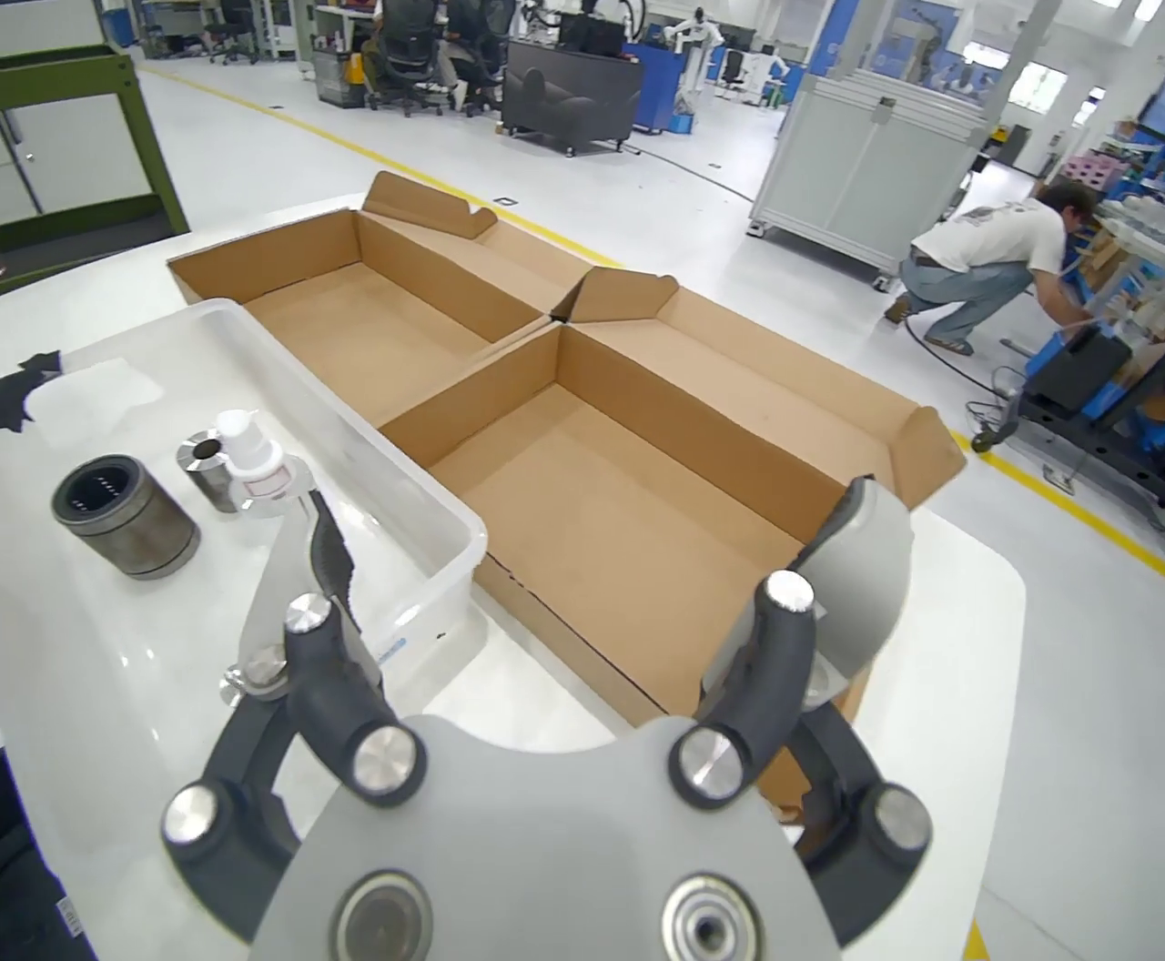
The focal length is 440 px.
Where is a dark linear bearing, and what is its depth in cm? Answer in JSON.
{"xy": [121, 518], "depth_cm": 23.8}
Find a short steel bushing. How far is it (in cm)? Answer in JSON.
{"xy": [206, 471], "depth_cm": 28.0}
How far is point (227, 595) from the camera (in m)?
0.278
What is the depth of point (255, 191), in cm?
215.8
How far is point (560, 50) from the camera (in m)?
2.794
